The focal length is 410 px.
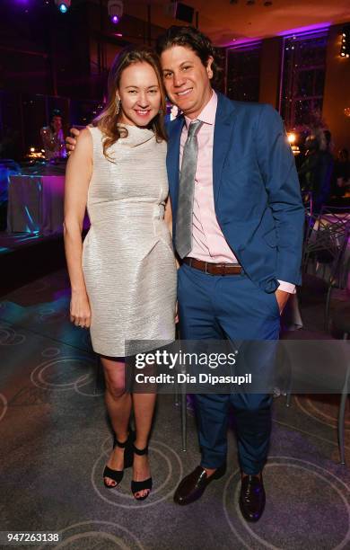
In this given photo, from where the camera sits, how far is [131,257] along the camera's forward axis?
56.4 inches

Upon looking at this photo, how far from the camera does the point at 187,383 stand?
1.96 metres

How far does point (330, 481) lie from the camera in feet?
5.74

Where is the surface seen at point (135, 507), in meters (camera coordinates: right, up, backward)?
(-0.16, -0.92, -1.62)

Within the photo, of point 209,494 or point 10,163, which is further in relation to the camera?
point 10,163

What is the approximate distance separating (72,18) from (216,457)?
1028cm

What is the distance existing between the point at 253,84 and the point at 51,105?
6801 mm

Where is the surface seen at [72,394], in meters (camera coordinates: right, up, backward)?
(-0.60, -0.69, -2.38)

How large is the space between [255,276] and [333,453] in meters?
1.08

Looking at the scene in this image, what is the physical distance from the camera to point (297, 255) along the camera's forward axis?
1408 mm

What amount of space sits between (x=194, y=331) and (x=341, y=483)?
929 mm

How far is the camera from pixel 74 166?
1.39 meters

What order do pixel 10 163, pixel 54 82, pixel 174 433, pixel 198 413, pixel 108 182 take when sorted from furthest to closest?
pixel 54 82 > pixel 10 163 > pixel 174 433 > pixel 198 413 > pixel 108 182

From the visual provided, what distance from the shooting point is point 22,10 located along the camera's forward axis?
8.45 metres

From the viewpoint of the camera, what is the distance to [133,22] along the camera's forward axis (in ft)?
33.0

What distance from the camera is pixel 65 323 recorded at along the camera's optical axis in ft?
10.9

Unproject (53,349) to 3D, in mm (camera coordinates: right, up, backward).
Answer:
(-868, -528, -2914)

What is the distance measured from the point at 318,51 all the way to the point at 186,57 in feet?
40.2

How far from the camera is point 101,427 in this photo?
210 cm

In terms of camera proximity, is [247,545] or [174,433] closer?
[247,545]

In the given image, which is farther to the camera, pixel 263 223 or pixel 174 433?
pixel 174 433

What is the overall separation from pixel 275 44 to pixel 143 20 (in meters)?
4.20

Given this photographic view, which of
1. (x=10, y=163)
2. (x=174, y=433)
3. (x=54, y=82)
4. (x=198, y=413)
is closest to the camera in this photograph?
(x=198, y=413)
